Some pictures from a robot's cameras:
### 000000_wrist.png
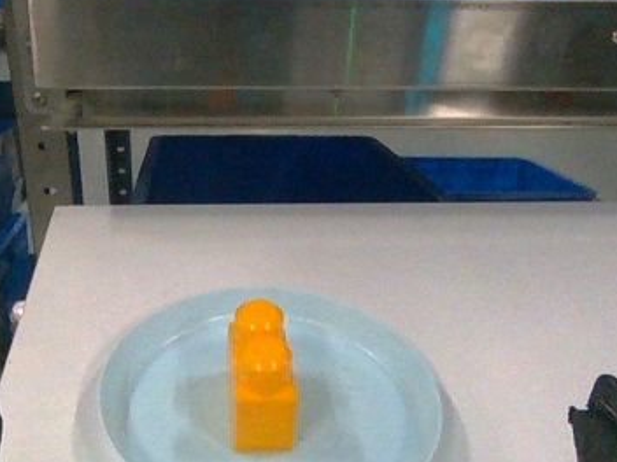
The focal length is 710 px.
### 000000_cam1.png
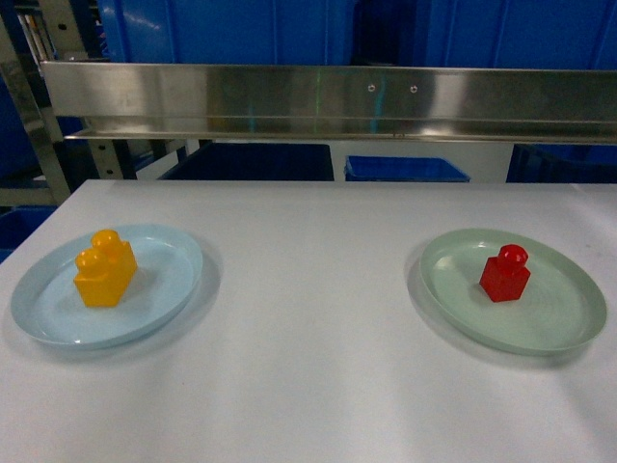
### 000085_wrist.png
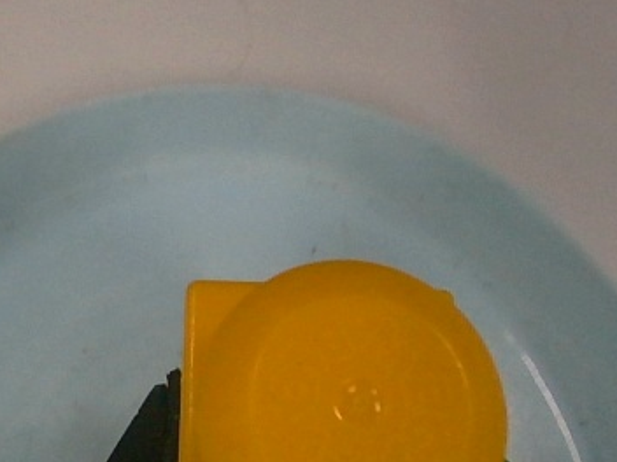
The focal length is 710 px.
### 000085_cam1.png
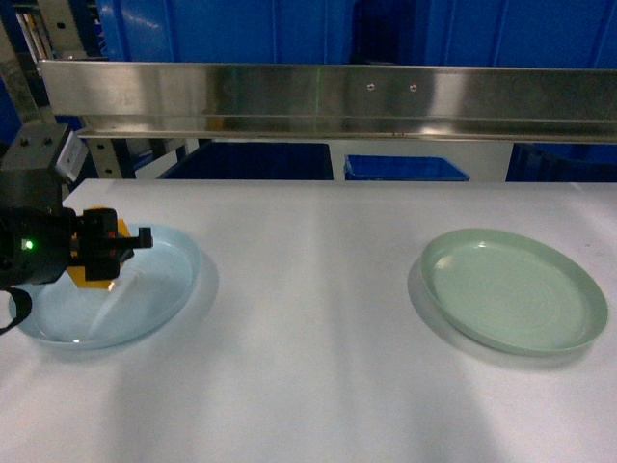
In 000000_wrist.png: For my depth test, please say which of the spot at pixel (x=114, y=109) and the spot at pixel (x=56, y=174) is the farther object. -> the spot at pixel (x=56, y=174)
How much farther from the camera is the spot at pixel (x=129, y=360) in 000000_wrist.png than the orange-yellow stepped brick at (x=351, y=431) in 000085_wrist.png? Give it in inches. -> 13 inches
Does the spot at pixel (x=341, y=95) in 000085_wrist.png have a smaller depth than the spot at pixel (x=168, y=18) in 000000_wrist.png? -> yes
